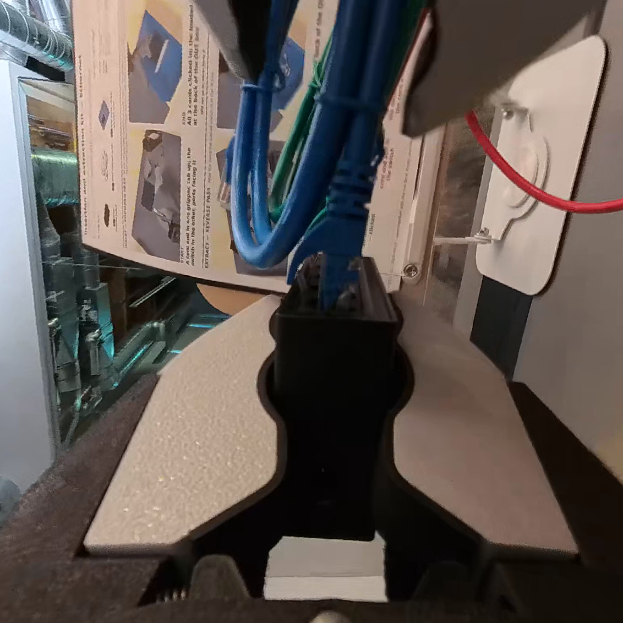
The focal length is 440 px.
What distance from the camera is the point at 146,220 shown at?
0.491 m

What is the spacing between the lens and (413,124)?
0.100 m

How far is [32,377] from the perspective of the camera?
9.487 feet

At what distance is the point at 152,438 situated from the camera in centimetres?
7.9

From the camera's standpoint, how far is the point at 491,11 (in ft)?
0.231

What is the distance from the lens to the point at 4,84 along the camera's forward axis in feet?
8.066

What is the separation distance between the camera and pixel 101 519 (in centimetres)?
6.6

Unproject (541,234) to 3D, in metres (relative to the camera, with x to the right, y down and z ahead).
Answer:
(0.225, -0.074, 0.422)

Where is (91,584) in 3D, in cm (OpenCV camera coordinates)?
(-2.8, 3.6, 5.8)

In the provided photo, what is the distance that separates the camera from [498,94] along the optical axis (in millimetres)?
438

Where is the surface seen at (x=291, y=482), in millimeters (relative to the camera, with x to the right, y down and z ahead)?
(-4, 38, 97)

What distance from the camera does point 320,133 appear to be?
0.284 ft
